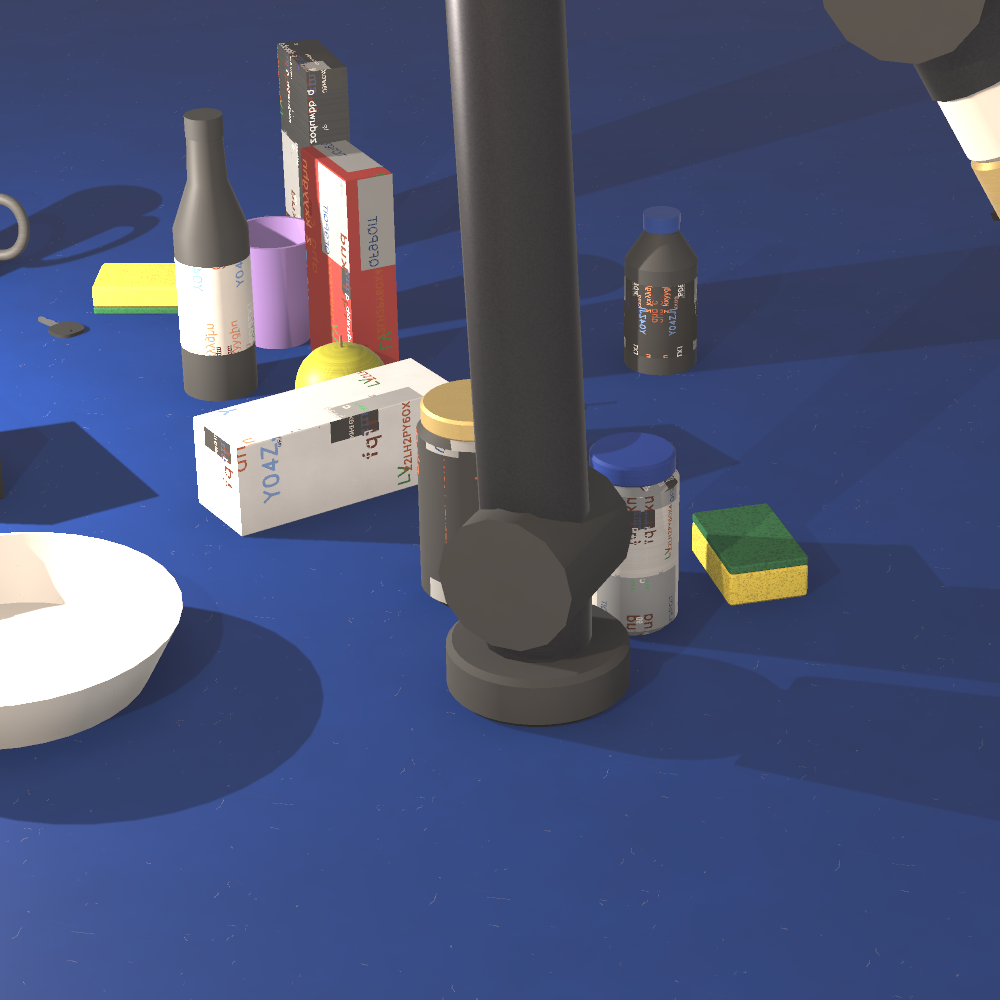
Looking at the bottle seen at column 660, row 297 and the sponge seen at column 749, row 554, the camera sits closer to the sponge.
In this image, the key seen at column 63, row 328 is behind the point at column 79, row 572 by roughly 0.44 m.
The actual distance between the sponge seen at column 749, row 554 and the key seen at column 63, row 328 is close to 0.73 m.
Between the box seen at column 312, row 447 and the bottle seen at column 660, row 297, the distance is 0.36 m.
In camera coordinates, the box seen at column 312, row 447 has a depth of 2.05 m.
